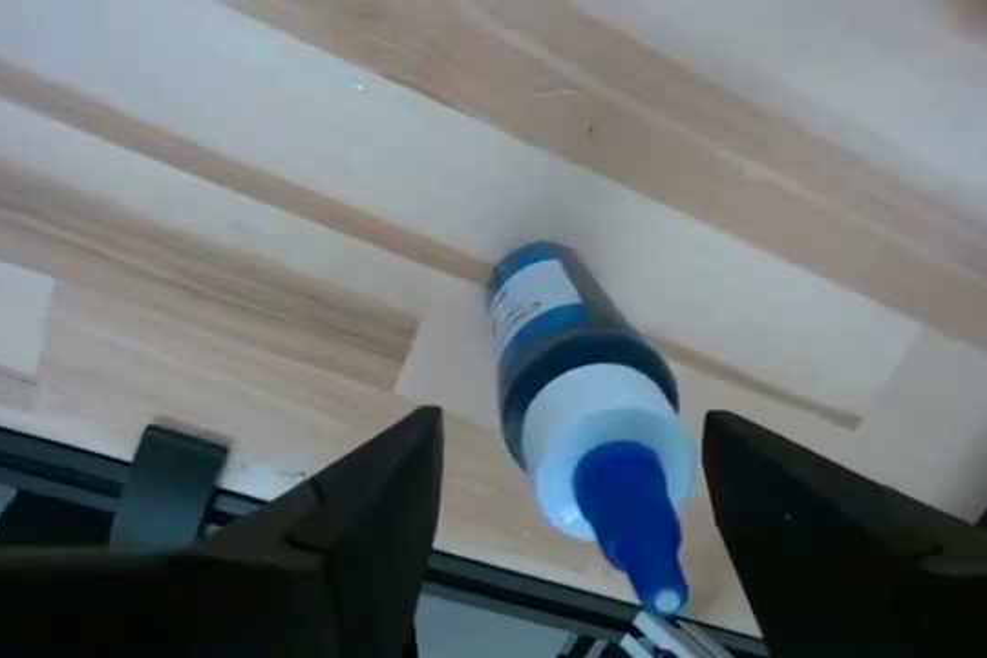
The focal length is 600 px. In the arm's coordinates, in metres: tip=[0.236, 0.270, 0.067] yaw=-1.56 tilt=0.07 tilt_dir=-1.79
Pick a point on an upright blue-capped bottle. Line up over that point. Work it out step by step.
Upright blue-capped bottle: at (578, 375)
Going straight down, the gripper lands at: (578, 433)
Gap right in the image ≈ -0.001 m
Gap up in the image ≈ 0.014 m
Image right, in the arm's axes = (cos(yaw), sin(yaw)) = (cos(-1.56), sin(-1.56)) = (0.011, -1.000)
Image up, in the arm's axes = (-sin(yaw), cos(yaw)) = (1.000, 0.011)
Move = gap right × image right + gap up × image up = -0.001 × (0.011, -1.000) + 0.014 × (1.000, 0.011) = (0.014, 0.001) m
Goal = tip + move = (0.236, 0.270) + (0.014, 0.001) = (0.250, 0.271) m
Length of the move = √(0.014² + 0.001²) = 0.014 m
Already lined up (within 0.02 m)? 0.014 < 0.02, so yes
